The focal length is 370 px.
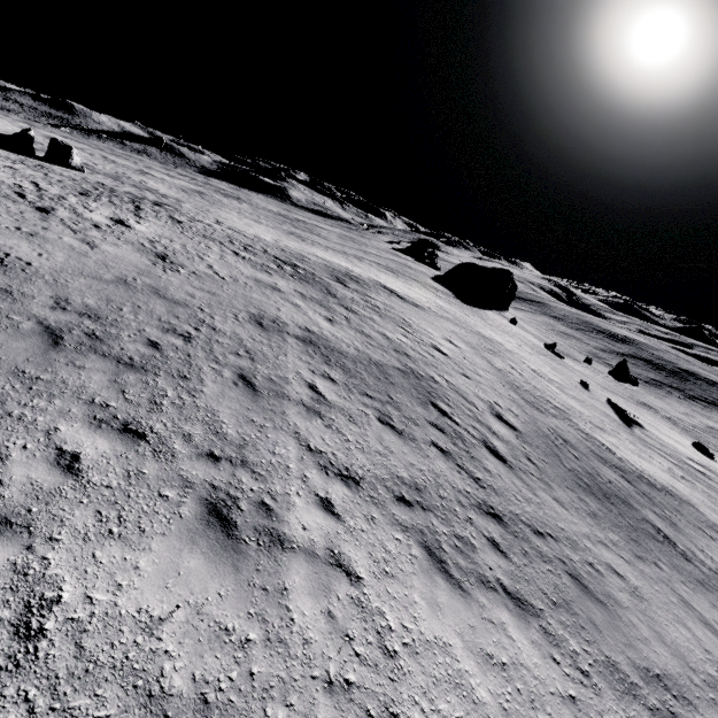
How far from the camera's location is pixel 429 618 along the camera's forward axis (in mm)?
5855

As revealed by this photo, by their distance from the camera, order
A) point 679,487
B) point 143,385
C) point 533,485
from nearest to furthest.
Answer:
1. point 143,385
2. point 533,485
3. point 679,487

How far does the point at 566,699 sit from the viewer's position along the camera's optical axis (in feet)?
19.4

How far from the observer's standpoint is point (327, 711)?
4144 mm

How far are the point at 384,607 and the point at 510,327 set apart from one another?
4845 centimetres

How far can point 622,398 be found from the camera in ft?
144

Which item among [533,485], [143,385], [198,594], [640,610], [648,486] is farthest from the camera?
[648,486]

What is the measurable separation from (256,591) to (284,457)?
2681 millimetres

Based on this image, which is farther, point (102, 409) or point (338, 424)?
point (338, 424)

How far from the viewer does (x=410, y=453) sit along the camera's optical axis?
32.2 ft

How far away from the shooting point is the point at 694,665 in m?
7.97

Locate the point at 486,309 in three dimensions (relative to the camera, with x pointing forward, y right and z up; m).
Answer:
(55.14, 19.22, 7.46)

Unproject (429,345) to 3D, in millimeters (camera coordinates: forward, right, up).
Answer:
(19273, 3695, 733)

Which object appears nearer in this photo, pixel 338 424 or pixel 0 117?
pixel 338 424

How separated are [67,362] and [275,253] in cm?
1956

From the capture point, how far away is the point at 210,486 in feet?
19.9

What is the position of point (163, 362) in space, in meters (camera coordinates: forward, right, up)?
(8.55, -4.52, -0.08)

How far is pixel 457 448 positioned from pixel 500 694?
248 inches

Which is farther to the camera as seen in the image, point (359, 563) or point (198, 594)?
point (359, 563)

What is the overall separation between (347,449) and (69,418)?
527cm

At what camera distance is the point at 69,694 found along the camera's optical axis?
3.41 metres

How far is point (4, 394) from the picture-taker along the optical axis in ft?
19.9

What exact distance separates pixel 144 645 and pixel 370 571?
3.28 meters
